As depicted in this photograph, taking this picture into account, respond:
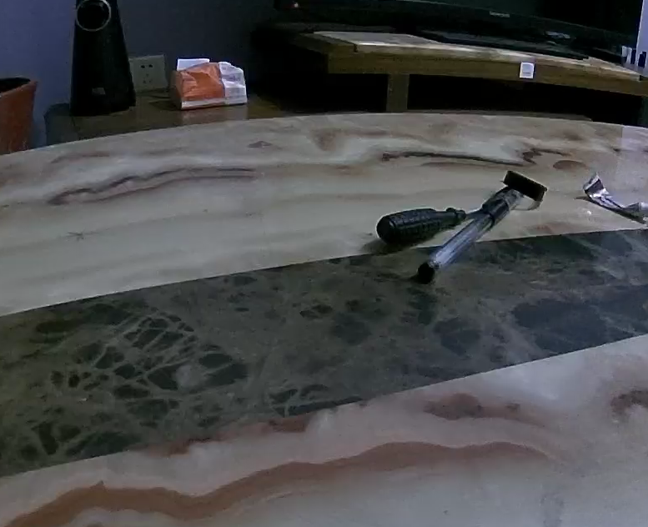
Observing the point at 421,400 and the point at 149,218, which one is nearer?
the point at 421,400

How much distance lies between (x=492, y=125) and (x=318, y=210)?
0.320 meters

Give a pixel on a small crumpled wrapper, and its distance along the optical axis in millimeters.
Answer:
[608,201], 430 millimeters

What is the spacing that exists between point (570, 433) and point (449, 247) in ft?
0.422

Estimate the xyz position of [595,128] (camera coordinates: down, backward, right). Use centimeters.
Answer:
(-17.3, -68.3, 32.4)

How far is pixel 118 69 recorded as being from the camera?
111.9 centimetres

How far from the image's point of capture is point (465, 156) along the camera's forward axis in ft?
1.608

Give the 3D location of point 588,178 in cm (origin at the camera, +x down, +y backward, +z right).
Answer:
(-7.8, -47.9, 21.8)

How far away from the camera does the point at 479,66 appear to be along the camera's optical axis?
3.932 feet

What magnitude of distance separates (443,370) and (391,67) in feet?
3.215

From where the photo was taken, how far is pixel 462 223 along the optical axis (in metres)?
0.355

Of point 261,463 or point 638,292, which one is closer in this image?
point 261,463

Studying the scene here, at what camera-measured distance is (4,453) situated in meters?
0.172

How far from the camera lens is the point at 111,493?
0.532 feet

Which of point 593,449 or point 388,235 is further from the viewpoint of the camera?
point 388,235

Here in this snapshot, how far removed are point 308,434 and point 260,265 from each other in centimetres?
11.8

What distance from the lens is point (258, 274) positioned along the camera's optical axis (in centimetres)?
28.7

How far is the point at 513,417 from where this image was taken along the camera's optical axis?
8.10 inches
